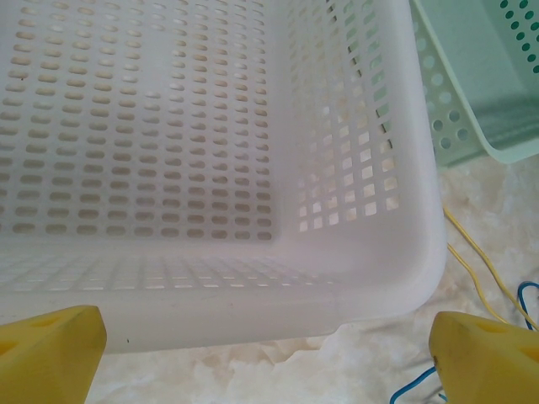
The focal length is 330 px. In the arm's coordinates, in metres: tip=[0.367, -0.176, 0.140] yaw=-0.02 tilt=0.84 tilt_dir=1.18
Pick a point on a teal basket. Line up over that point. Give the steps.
Teal basket: at (477, 46)
Where the gripper would land: (243, 323)
Error right in the picture ≈ 0.304 m
Error up in the picture ≈ 0.298 m
Picture right, in the arm's axes = (cos(yaw), sin(yaw)) = (cos(-0.02), sin(-0.02)) = (1.000, -0.020)
Picture up, in the arm's axes = (-sin(yaw), cos(yaw)) = (0.020, 1.000)
Move = error right × picture right + error up × picture up = 0.304 × (1.000, -0.020) + 0.298 × (0.020, 1.000) = (0.310, 0.292) m
Goal = tip + move = (0.367, -0.176) + (0.310, 0.292) = (0.677, 0.116) m
Distance to move = √(0.310² + 0.292²) = 0.426 m
Lined up already (within 0.02 m)? 0.426 ≥ 0.02, so no
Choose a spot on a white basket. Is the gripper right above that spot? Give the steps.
White basket: at (217, 172)
Where the gripper would land: (243, 323)
Error right in the picture ≈ 0.010 m (as if seen from straight overhead; perspective puts the point's pixel left of the landing spot)
Error up in the picture ≈ 0.095 m
Picture right, in the arm's axes = (cos(yaw), sin(yaw)) = (cos(-0.02), sin(-0.02)) = (1.000, -0.020)
Picture up, in the arm's axes = (-sin(yaw), cos(yaw)) = (0.020, 1.000)
Move = error right × picture right + error up × picture up = 0.010 × (1.000, -0.020) + 0.095 × (0.020, 1.000) = (0.012, 0.095) m
Goal = tip + move = (0.367, -0.176) + (0.012, 0.095) = (0.379, -0.081) m
Distance to move = √(0.012² + 0.095²) = 0.096 m
Lined up (within 0.02 m)? 0.096 ≥ 0.02, so no
